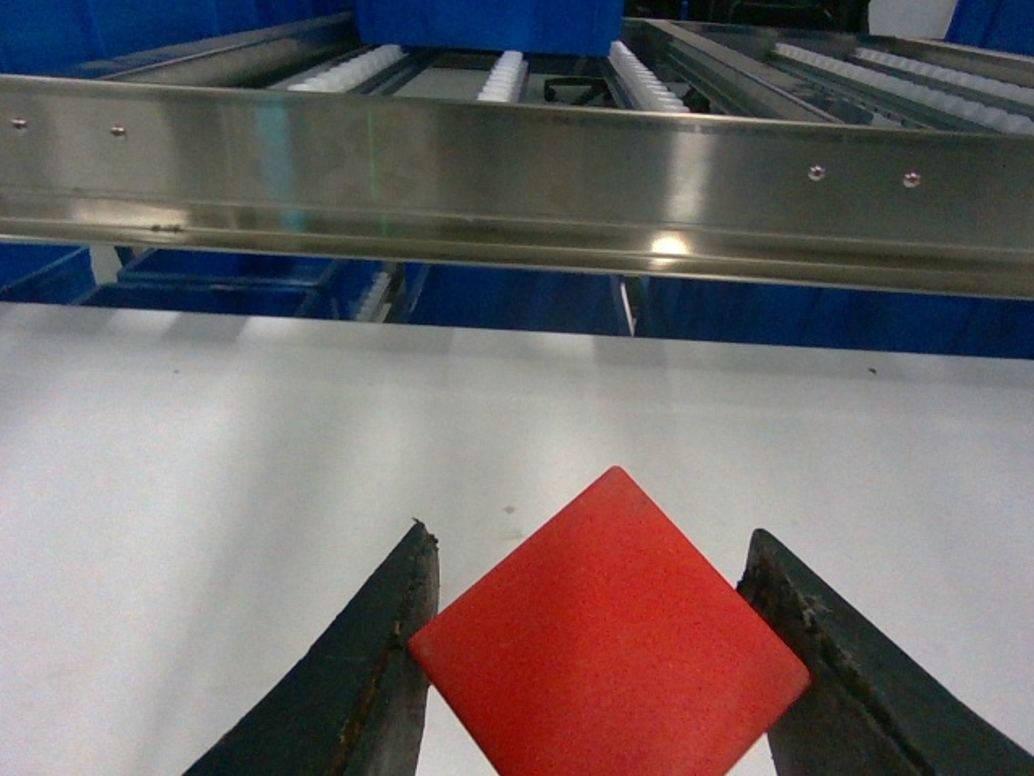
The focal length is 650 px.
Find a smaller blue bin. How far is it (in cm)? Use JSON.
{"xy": [579, 28], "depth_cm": 78.4}
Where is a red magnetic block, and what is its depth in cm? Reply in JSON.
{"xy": [601, 655], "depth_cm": 7.6}
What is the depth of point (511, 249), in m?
0.41
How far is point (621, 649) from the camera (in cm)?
7.6
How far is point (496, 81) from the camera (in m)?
0.62
